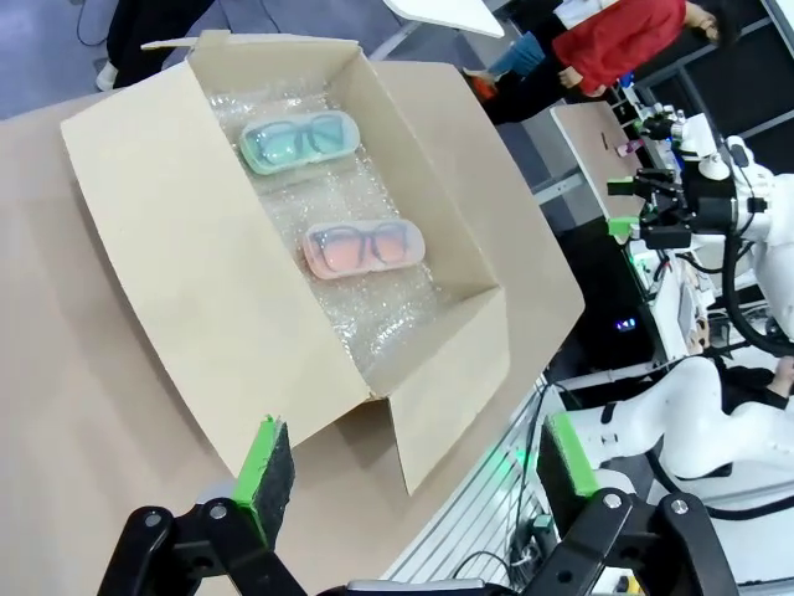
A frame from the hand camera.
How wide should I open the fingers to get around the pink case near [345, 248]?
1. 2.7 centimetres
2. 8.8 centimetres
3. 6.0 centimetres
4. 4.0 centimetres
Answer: 3
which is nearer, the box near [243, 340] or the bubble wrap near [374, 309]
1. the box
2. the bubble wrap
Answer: 1
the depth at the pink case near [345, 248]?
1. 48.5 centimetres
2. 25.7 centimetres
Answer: 1
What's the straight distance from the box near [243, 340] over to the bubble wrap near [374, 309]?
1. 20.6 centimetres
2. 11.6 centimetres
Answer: 1
